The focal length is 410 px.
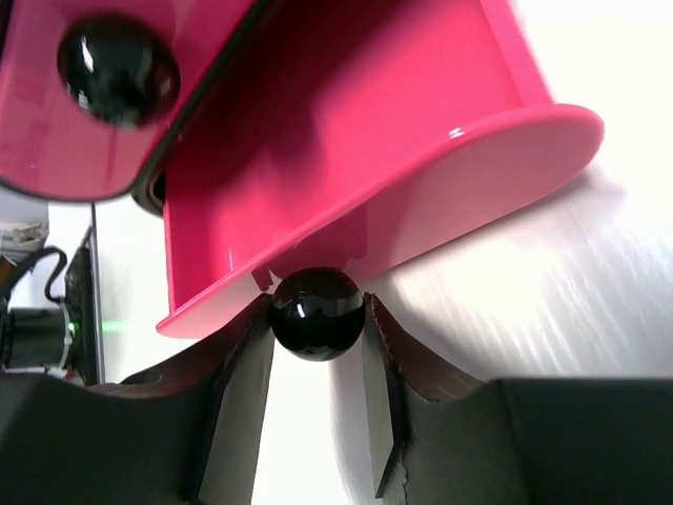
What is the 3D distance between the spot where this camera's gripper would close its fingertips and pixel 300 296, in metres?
0.030

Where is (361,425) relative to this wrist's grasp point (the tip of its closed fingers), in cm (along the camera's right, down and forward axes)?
(1.6, 4.8, 0.9)

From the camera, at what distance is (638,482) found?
2.9 centimetres

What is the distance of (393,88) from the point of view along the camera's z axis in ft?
0.479

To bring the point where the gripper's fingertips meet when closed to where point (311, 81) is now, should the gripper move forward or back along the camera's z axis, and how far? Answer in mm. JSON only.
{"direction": "forward", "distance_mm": 28}

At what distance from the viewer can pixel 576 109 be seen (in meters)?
0.076

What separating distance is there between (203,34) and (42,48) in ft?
0.144

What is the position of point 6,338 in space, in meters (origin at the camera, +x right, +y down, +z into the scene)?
(-0.314, 0.076, 0.388)

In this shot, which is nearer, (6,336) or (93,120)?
(93,120)

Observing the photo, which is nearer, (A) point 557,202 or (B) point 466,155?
(B) point 466,155

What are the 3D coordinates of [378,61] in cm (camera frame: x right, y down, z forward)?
(1.5, -7.3, 15.2)

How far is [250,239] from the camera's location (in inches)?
7.78

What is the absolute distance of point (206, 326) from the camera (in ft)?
0.542

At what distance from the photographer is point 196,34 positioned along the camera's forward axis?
0.120 metres

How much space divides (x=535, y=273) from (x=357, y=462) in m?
0.098

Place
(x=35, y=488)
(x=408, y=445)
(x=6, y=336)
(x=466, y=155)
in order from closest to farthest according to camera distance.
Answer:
(x=35, y=488), (x=408, y=445), (x=466, y=155), (x=6, y=336)

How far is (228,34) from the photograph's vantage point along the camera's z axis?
12.4 cm

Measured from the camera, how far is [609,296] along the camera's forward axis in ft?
0.341

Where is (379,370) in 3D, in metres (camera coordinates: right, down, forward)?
(0.010, 0.026, 0.094)

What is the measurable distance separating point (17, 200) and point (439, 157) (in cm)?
78.7

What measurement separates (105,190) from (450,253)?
0.148 m

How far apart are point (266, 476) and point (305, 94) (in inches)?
7.05

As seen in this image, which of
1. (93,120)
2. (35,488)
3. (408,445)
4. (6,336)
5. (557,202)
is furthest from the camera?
(6,336)

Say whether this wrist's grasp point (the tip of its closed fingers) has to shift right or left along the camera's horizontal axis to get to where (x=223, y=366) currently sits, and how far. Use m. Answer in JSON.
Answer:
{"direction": "left", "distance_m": 0.017}

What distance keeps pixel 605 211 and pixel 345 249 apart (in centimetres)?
6.9

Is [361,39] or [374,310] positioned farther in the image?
[361,39]

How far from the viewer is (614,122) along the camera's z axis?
107 mm
